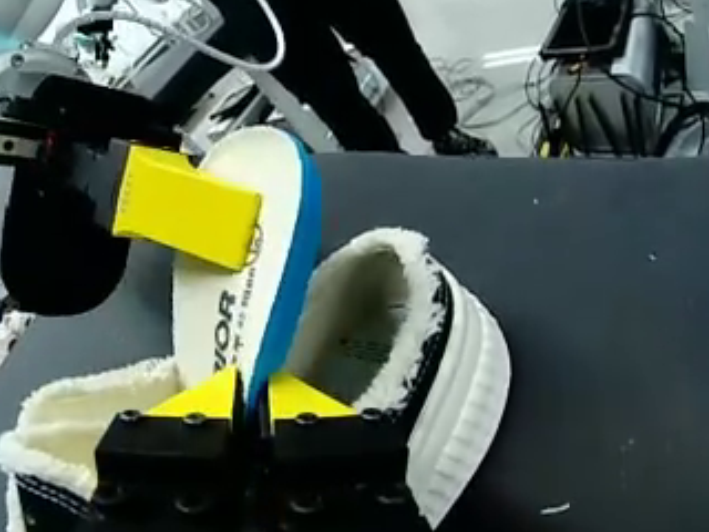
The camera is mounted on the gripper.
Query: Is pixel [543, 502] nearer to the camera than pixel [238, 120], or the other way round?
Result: Pixel [543, 502]
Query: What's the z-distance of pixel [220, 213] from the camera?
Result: ~0.119m
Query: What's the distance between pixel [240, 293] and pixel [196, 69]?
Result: ~1.222m
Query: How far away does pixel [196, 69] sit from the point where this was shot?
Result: ~1.136m
